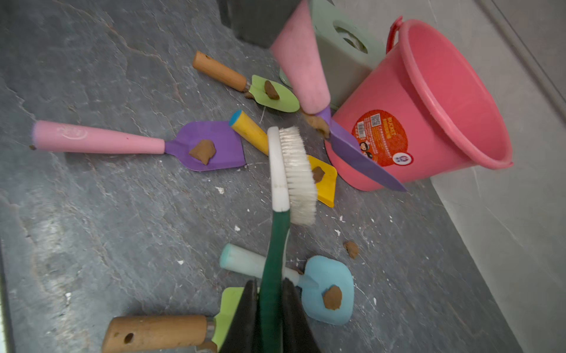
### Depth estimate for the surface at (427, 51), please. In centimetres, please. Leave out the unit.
30.2

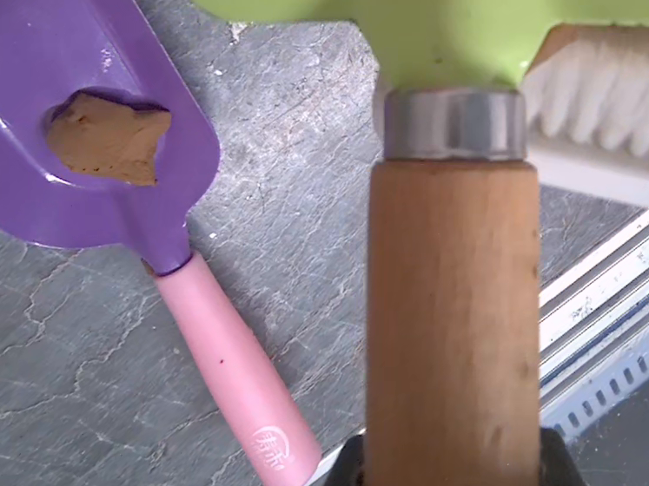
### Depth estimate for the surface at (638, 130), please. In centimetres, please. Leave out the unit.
7.7

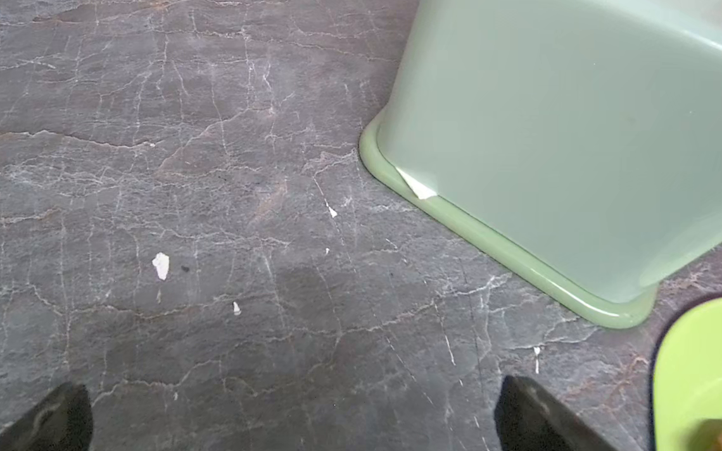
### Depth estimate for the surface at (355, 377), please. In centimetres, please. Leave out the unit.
15.2

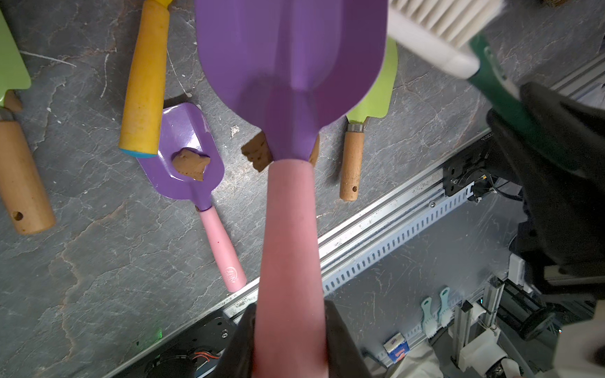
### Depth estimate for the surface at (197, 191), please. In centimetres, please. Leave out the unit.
23.7

